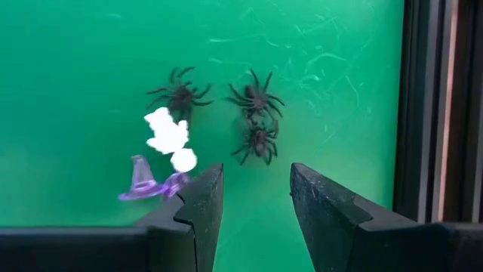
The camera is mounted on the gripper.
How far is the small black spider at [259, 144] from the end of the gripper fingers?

Straight-line range from the fingertips to the small black spider at [259, 144]: 4.0 cm.

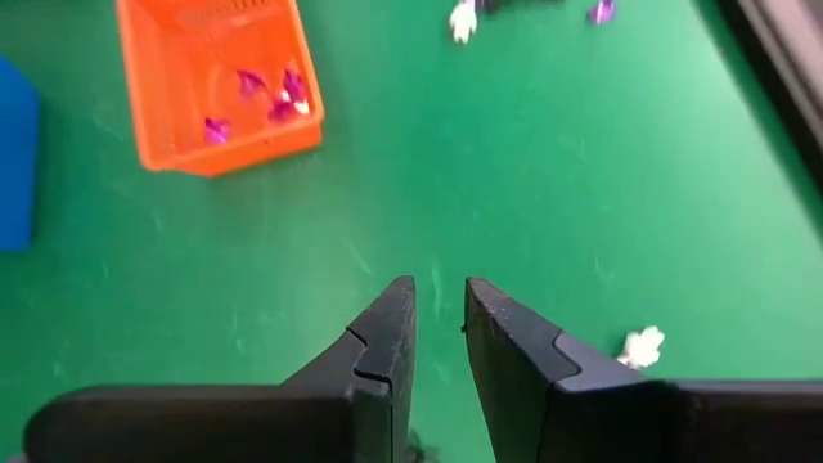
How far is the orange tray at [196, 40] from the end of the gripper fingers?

Straight-line range from the fingertips to the orange tray at [196, 40]: 32.8 cm.

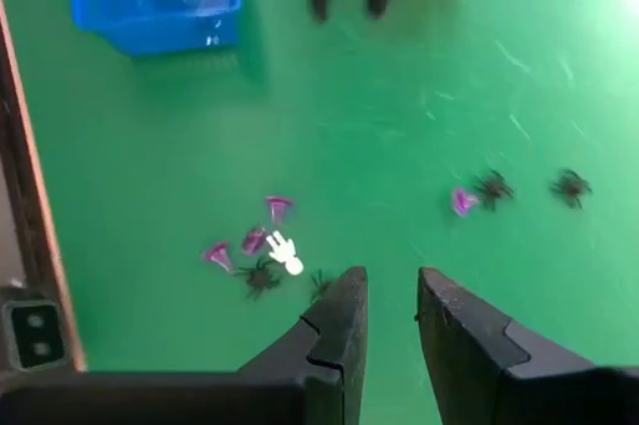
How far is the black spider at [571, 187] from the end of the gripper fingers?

Straight-line range from the fingertips to the black spider at [571, 187]: 28.5 cm.

